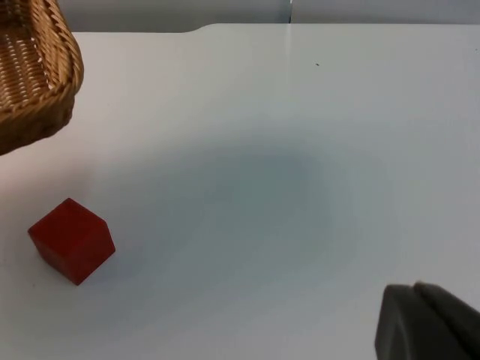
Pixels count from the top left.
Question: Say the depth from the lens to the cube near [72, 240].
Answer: Roughly 40.3 cm from the viewpoint.

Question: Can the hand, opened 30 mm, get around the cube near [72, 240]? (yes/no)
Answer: No.

